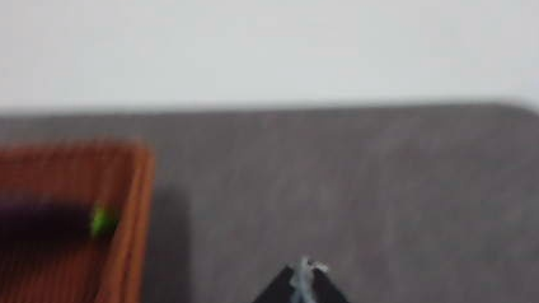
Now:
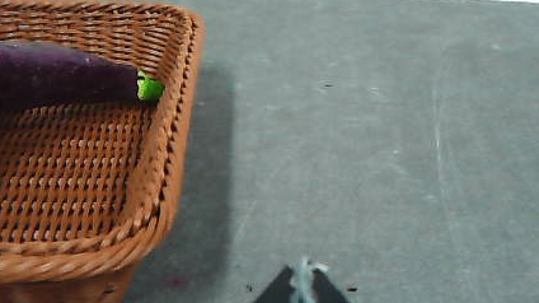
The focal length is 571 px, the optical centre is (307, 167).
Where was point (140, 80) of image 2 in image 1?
[93, 217]
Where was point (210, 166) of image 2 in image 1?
[167, 293]
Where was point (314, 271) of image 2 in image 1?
on the gripper
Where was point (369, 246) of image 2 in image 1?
out of view
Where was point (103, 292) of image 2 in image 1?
out of view
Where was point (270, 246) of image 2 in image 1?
out of view
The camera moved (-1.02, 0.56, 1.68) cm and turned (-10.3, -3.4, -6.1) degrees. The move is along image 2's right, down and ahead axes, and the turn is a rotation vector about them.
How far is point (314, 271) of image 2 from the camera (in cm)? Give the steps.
Match in image 1: it moves with the camera, so can't triangulate
Depth ≈ 12.4 cm
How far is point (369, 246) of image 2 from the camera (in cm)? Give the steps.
Match in image 1: out of view, so can't triangulate
Depth ≈ 32.4 cm
